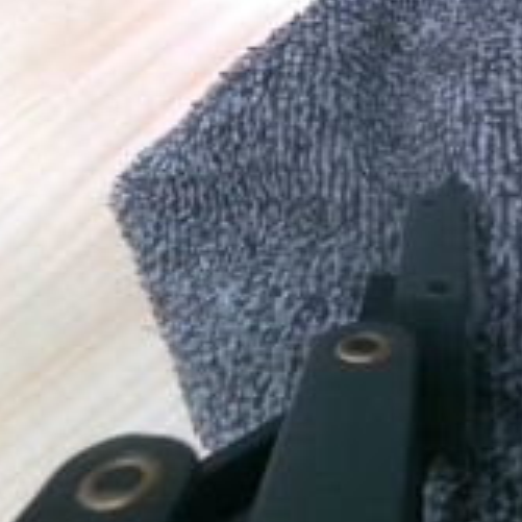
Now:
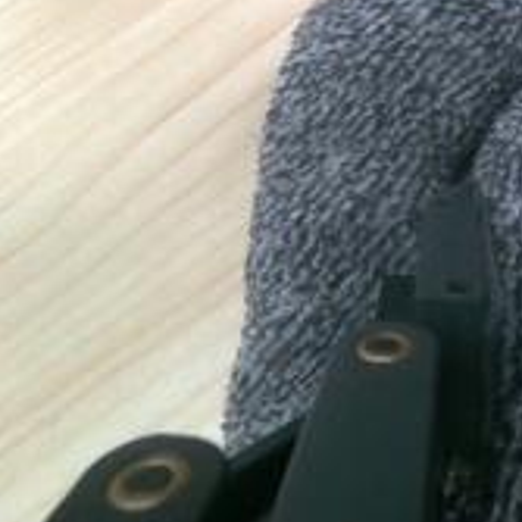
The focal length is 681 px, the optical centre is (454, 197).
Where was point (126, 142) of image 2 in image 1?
[89, 168]
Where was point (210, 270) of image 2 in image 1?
hidden
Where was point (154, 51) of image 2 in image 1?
[109, 91]
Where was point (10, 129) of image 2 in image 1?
out of view
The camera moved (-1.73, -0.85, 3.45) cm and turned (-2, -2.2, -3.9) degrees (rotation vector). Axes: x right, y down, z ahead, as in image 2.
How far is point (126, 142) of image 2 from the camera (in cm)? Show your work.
Same point in image 1: (89, 168)
Lens distortion: small
Corrected for the turn = (89, 168) rotated by (2, 2.2, 3.9) degrees = (125, 121)
Shift in y = 121 − 142 = -21 px
Pixels from centre = 121 − 197 = -76 px
Depth = (focal length × move down − pixels from centre × move ahead) ÷ shift = (681 × (-0.85) − (-76) × 3.45) ÷ (-21) = (-578.85 − (-262.2)) ÷ (-21) = -316.65 ÷ (-21) = 15.1 cm
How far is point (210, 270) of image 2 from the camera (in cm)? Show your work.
Same point in image 1: hidden, so can't triangulate
Estimated depth ≈ 14.2 cm
